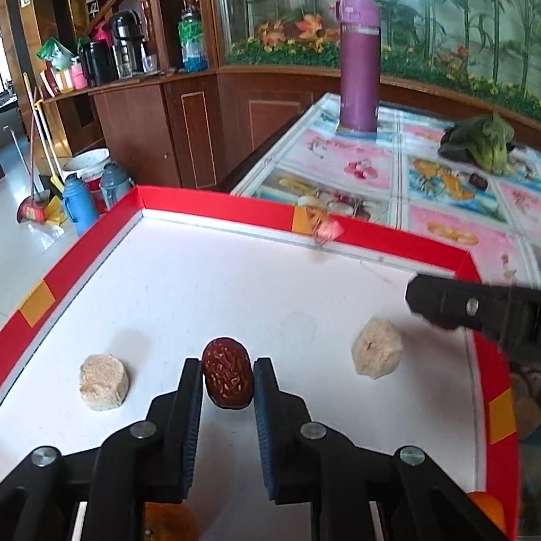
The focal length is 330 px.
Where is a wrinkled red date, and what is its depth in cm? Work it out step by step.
Position in the image: (227, 367)
Opposite edges: (223, 338), (233, 408)
Size in pixels = sqrt((233 - 223)**2 + (408 - 338)**2) = 71 px
Actual size ~ 2.6 cm
Depth = focal length * actual size / size in pixels = 330 * 2.6 / 71 = 12.1 cm
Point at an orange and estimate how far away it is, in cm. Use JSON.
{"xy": [171, 537], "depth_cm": 8.5}
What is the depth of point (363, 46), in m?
0.341
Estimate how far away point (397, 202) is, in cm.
28.2
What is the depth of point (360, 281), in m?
0.202
